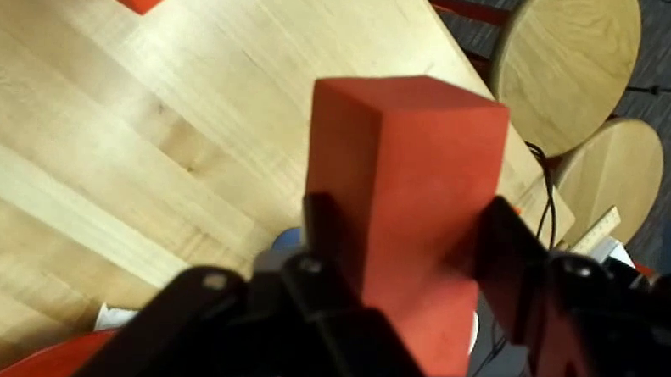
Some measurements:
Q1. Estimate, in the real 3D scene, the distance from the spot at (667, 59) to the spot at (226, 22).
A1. 246.2 centimeters

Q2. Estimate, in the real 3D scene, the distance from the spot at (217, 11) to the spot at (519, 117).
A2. 80.4 centimeters

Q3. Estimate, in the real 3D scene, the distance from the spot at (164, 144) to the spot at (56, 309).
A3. 13.4 centimeters

